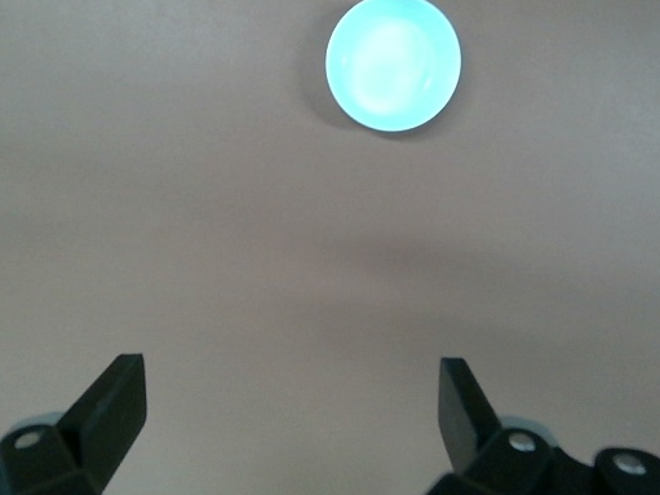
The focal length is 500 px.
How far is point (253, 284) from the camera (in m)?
0.523
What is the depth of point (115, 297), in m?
0.525
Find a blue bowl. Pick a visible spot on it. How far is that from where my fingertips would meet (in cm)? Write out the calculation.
Where the fingertips would meet: at (297, 368), depth: about 16.4 cm
Blue bowl: at (394, 54), depth: about 48.1 cm
Forward = object depth - fingertip depth = 48.1 - 16.4 = 31.7 cm
Right of the fingertips: about 7.3 cm
Down from the fingertips: about -18.7 cm
Total distance = sqrt(forward^2 + right^2 + down^2) = sqrt(31.7^2 + 7.3^2 + (-18.7)^2) = 37.5 cm
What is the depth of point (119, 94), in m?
0.492
